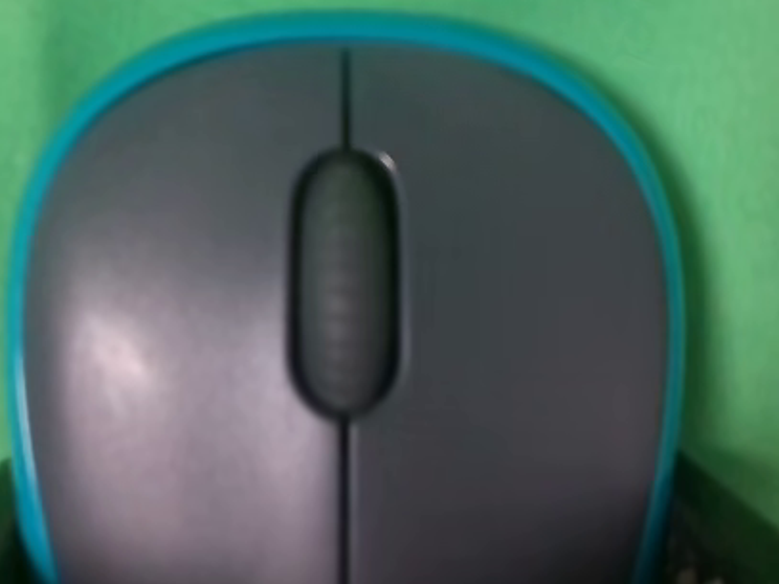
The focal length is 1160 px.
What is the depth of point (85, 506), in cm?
9.8
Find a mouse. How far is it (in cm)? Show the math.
Pixel: (345, 359)
Edges: (8, 338), (682, 338)
Apparent span = 682 - 8 = 674 px
Actual span ≈ 6.0 cm
Distance from the camera = focal length · actual span / apparent span = 1160 · 6.0 / 674 = 10.3 cm
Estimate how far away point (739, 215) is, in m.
0.12
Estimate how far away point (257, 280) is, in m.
0.10
